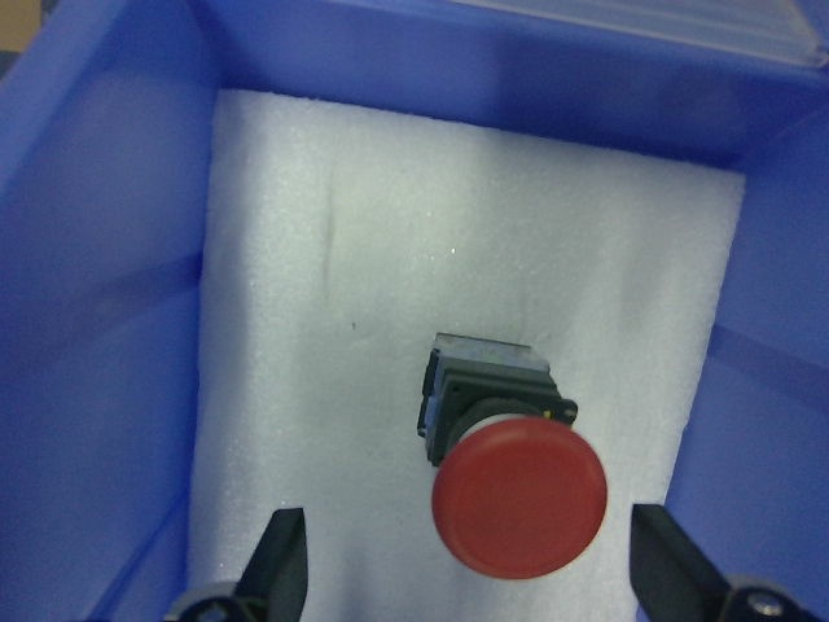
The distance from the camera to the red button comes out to 12.8 centimetres.
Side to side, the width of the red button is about 3.8 centimetres.
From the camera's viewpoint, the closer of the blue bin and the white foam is the blue bin.
